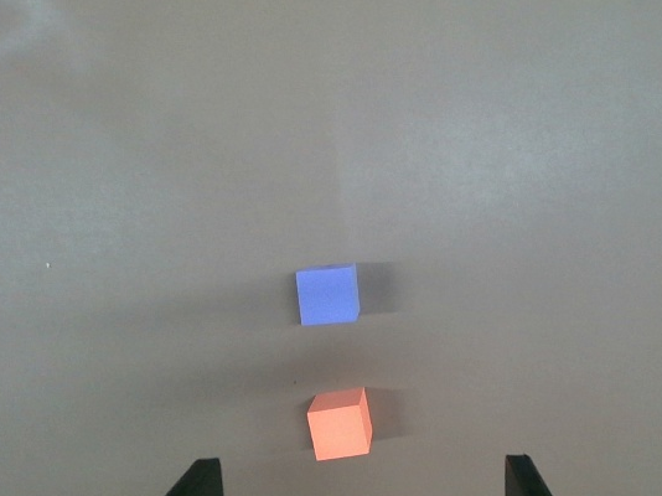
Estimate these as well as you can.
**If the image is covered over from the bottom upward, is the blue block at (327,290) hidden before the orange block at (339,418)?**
No.

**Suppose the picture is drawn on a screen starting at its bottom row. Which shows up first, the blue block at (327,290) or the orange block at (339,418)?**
The orange block.

